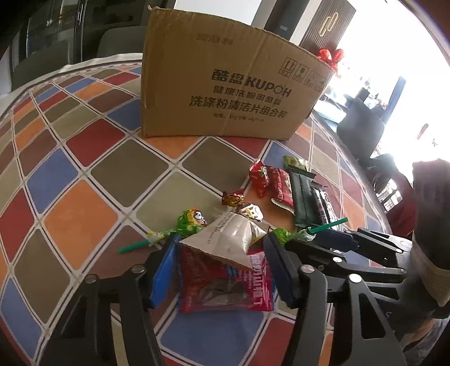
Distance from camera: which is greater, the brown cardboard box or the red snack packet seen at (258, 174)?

The red snack packet.

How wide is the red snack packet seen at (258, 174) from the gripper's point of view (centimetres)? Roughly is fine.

2 cm.

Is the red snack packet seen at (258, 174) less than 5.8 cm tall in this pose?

Yes.

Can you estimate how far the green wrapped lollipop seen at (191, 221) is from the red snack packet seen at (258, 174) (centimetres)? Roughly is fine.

9 cm.

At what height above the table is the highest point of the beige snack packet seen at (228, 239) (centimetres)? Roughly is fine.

5 cm.

